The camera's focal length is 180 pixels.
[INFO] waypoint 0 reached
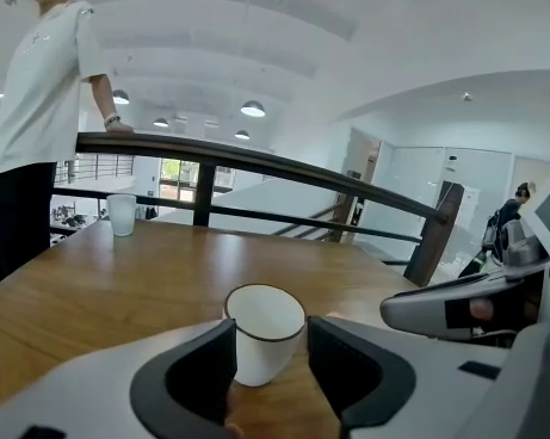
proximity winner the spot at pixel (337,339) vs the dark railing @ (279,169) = the spot at pixel (337,339)
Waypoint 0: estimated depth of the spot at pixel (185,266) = 342 millimeters
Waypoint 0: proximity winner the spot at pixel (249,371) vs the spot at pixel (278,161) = the spot at pixel (249,371)
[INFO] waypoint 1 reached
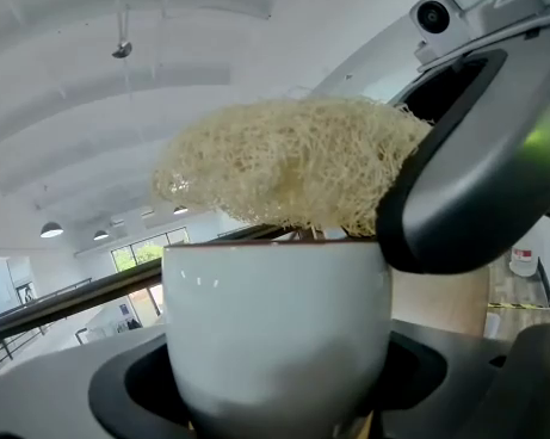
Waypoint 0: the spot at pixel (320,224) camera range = 813 millimeters
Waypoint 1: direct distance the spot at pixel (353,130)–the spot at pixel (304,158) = 23 millimeters
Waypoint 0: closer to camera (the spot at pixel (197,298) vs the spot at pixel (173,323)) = the spot at pixel (173,323)
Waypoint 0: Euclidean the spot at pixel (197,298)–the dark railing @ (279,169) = 536 millimeters
